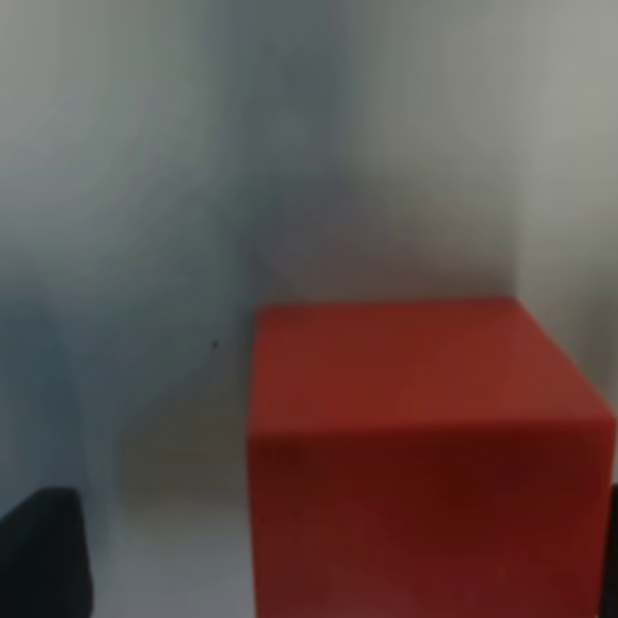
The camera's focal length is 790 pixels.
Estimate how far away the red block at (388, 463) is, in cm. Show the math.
True size: about 3.9 cm
Opposite edges: (250, 463), (610, 463)
Size in the image = 610 - 250 = 360 px
Distance from the camera = focal length * true size / size in the image = 790 * 3.9 / 360 = 8.6 cm
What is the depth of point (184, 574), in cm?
13.6
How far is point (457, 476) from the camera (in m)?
0.086
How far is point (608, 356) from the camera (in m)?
0.125
